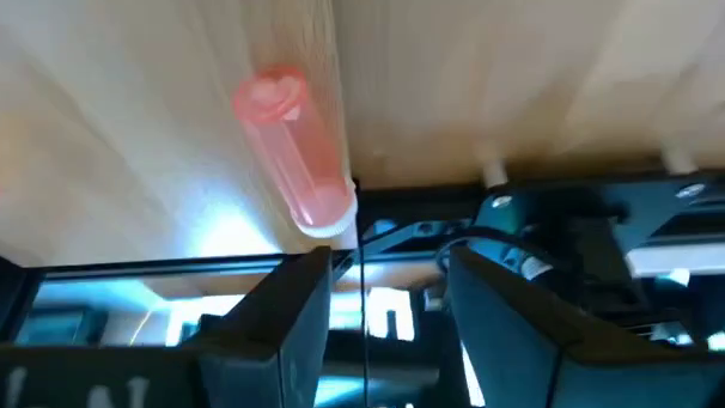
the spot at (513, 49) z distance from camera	5.9 inches
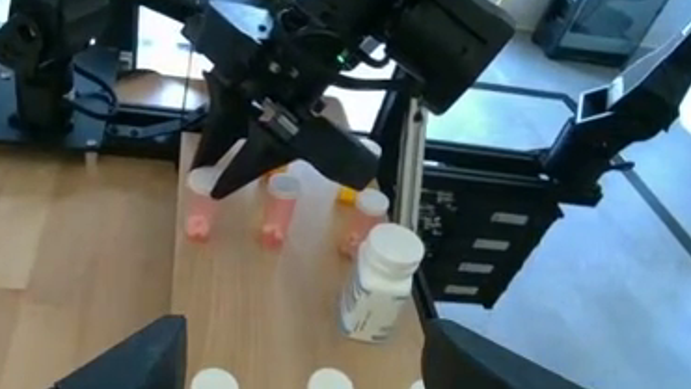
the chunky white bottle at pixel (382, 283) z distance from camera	16.5 inches
